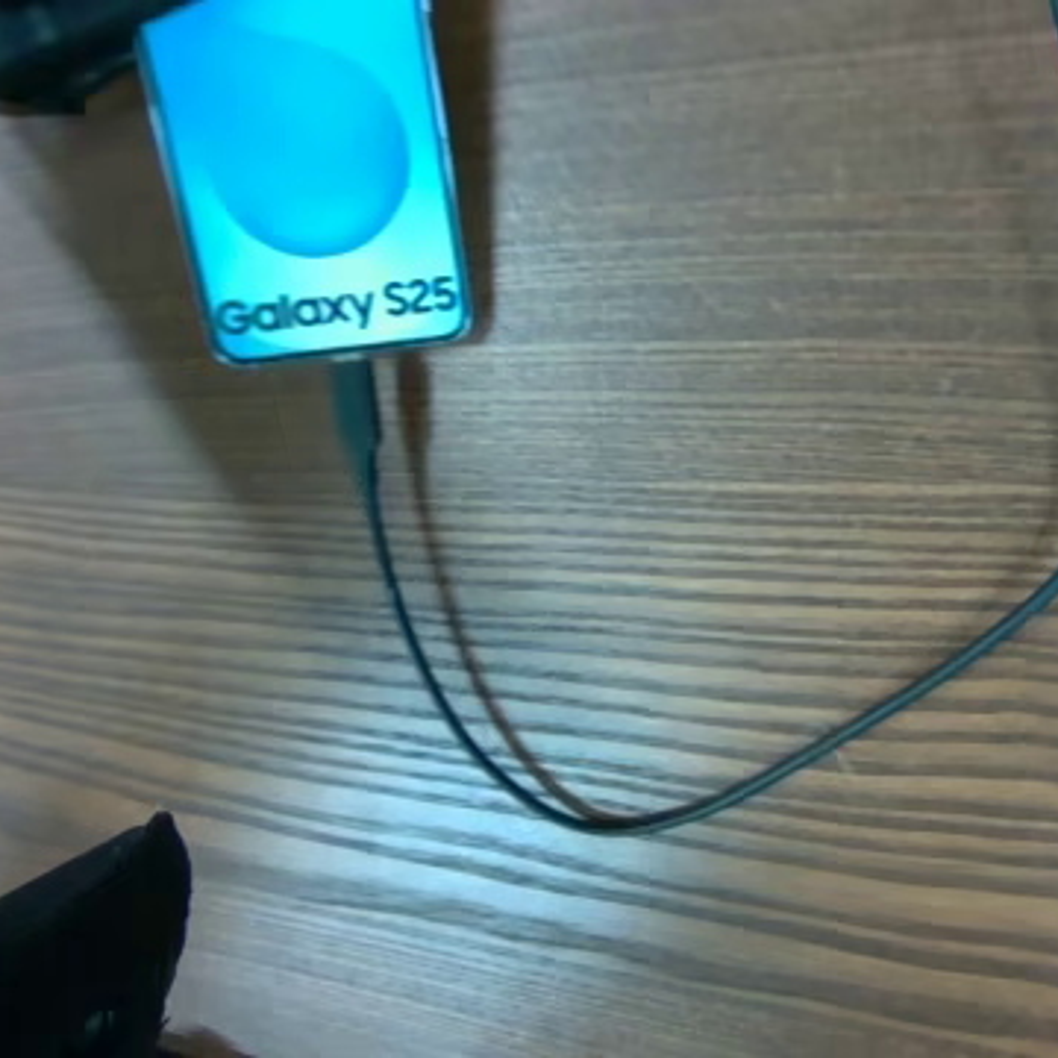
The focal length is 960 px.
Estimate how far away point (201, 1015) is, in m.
0.368
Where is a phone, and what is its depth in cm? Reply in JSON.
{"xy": [292, 83], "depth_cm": 22.9}
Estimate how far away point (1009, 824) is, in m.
0.235
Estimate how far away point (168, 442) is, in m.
0.312
